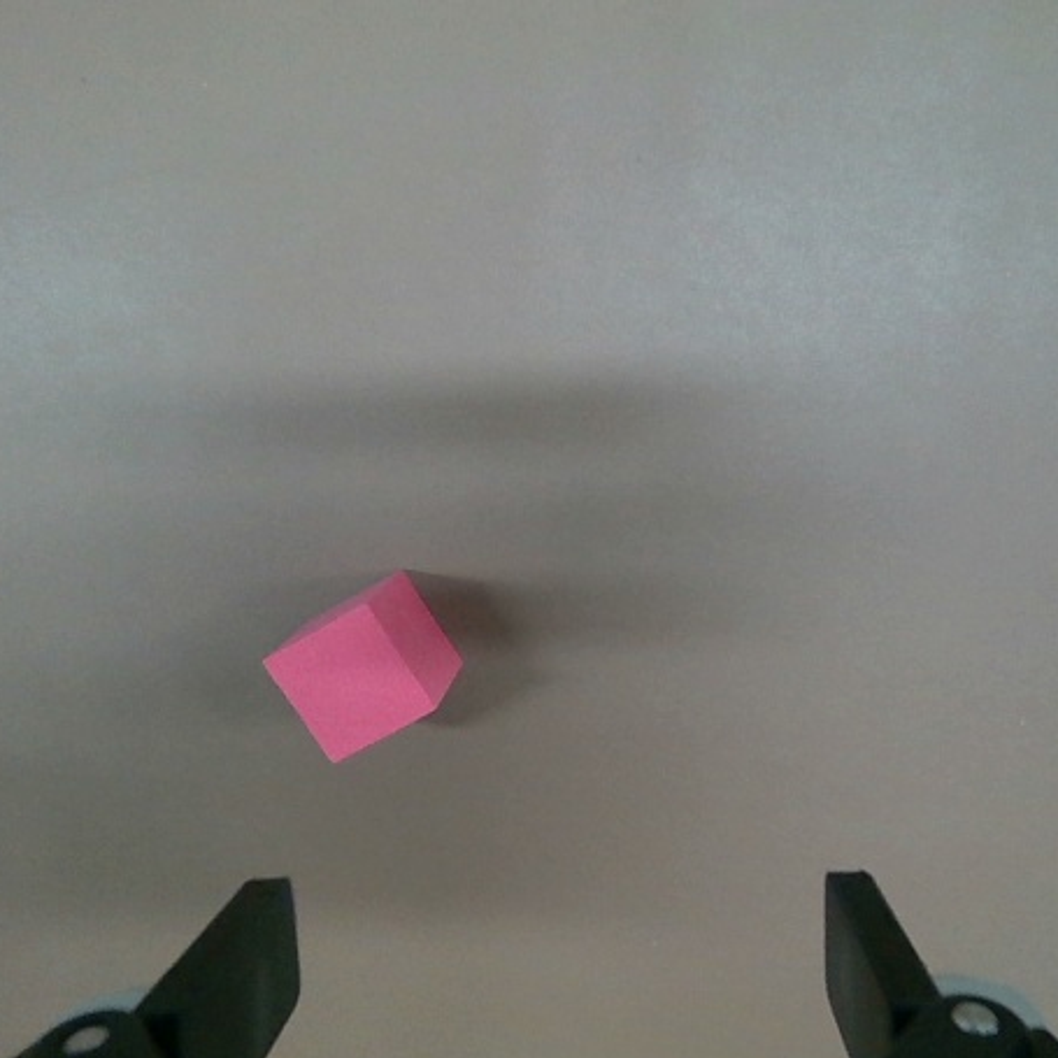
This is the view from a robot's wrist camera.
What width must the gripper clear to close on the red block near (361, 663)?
Around 8.3 cm
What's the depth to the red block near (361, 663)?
Around 41.3 cm
